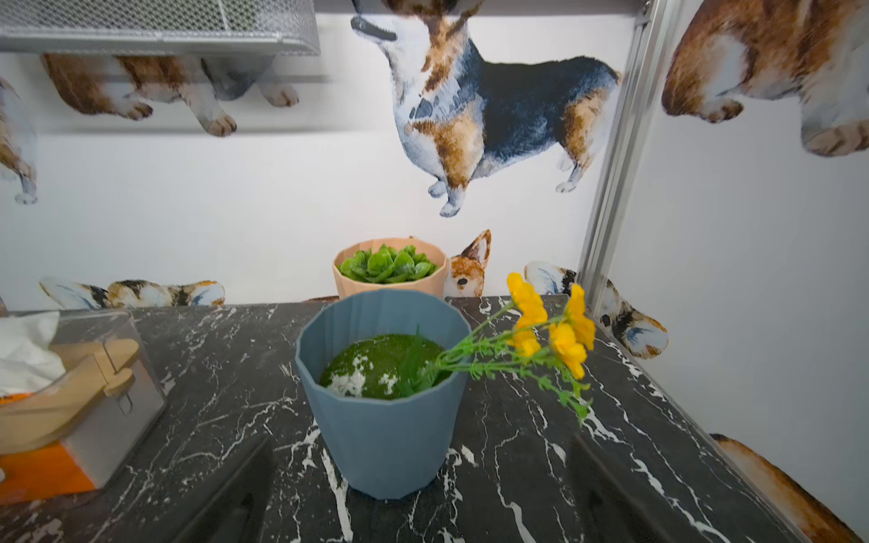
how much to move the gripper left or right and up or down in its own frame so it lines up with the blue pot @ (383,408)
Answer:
Left by 25 millimeters / down by 63 millimeters
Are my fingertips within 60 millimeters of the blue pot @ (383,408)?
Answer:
No
